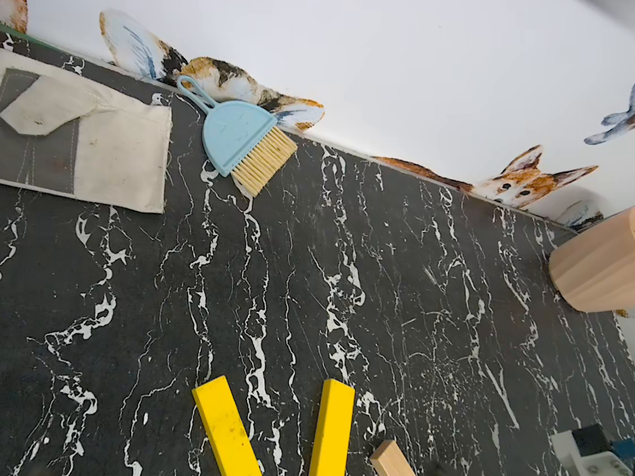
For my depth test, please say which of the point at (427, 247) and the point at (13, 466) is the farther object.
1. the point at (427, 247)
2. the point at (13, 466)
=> 1. the point at (427, 247)
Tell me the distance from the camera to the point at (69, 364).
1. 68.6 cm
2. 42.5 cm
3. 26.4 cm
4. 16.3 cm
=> 3. 26.4 cm
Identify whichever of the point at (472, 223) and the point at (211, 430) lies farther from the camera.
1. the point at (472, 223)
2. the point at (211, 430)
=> 1. the point at (472, 223)
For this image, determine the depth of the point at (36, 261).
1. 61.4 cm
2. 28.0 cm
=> 2. 28.0 cm
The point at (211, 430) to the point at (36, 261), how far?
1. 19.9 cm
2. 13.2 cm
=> 1. 19.9 cm
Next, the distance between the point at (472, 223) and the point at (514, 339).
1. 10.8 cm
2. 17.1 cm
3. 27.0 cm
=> 2. 17.1 cm
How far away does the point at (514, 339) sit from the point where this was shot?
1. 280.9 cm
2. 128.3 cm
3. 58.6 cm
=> 3. 58.6 cm
